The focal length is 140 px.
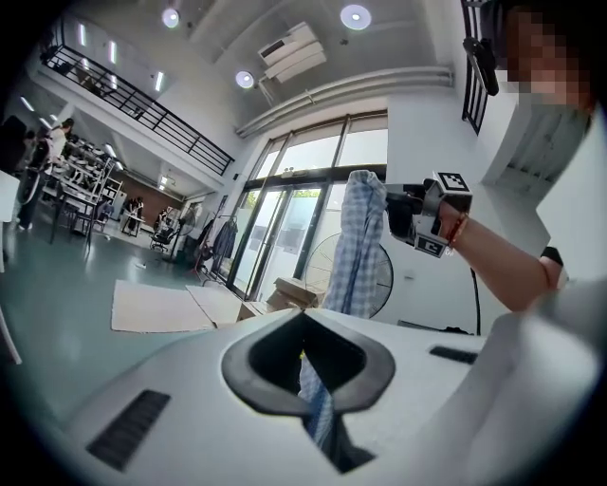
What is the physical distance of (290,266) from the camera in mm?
2242

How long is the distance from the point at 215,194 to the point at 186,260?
232.4 centimetres

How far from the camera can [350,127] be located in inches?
104.02

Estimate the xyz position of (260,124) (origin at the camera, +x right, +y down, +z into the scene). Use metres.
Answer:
(-1.317, -3.677, 3.749)

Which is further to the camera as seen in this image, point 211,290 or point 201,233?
point 201,233

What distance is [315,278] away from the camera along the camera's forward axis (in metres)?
1.350

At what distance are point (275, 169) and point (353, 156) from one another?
193.2 centimetres

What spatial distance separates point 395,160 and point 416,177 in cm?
38.3

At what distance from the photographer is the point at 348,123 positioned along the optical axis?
2.625 meters

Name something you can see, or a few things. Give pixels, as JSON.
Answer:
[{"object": "hanging cloth", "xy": [360, 248]}]

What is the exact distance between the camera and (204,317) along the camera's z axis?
1418 mm

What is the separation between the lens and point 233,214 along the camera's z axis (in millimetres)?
3666

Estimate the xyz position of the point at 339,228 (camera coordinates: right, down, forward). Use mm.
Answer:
(547, -171, 2050)

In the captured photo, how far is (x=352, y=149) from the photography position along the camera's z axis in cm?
239.5

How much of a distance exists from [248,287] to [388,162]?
9.742 ft

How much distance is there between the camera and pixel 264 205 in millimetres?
3089

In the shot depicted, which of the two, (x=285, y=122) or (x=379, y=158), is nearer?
(x=379, y=158)

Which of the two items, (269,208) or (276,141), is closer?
(269,208)
